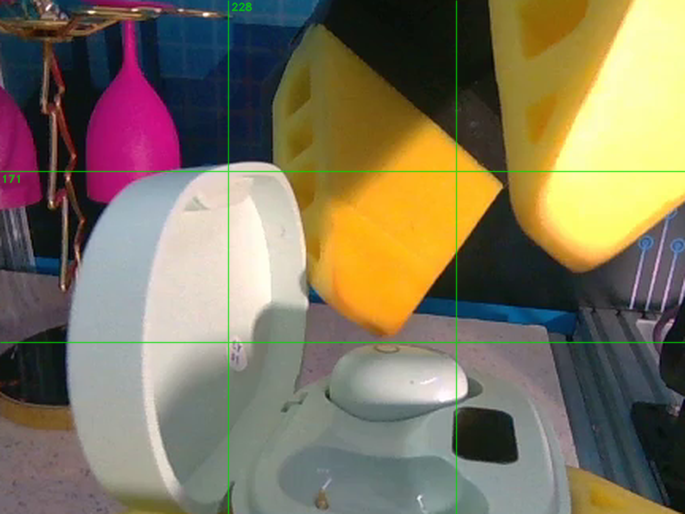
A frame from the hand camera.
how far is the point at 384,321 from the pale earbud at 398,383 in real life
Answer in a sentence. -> In the real scene, the pale earbud at 398,383 and the point at 384,321 are separated by 28 mm, point to point.
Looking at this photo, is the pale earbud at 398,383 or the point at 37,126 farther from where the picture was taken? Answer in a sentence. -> Of the pale earbud at 398,383 and the point at 37,126, the more remote from the camera is the point at 37,126.
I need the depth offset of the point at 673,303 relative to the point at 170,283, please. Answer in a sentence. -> From the camera, the point at 673,303 is more distant than the point at 170,283 by 625 mm.
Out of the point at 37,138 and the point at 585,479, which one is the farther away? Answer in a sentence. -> Of the point at 37,138 and the point at 585,479, the one sitting further away is the point at 37,138.
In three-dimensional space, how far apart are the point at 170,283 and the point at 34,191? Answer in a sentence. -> The vector from the point at 170,283 to the point at 34,191 has a length of 565 mm.
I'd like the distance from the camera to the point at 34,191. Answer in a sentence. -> The image puts the point at 34,191 at a depth of 571 mm.
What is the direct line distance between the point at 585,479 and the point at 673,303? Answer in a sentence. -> In the real scene, the point at 585,479 and the point at 673,303 are separated by 714 mm, point to point.
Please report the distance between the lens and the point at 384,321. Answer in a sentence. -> From the look of it, the point at 384,321 is 114 mm from the camera.
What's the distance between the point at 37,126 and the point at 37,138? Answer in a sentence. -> A straight line from the point at 37,126 to the point at 37,138 would be 16 mm long.
